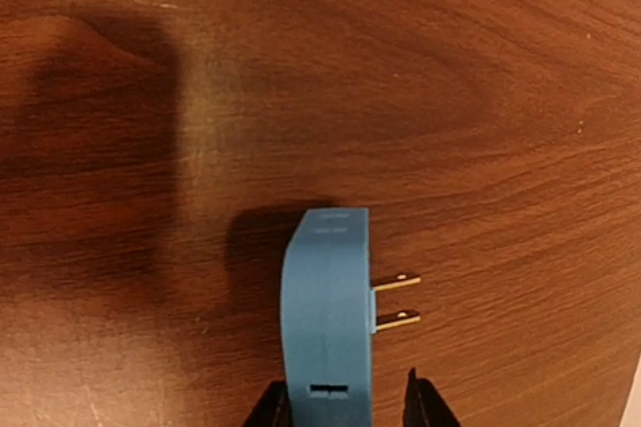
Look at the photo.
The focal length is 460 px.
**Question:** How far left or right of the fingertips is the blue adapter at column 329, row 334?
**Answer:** 4 mm to the left.

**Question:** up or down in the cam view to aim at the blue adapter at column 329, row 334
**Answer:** Up.

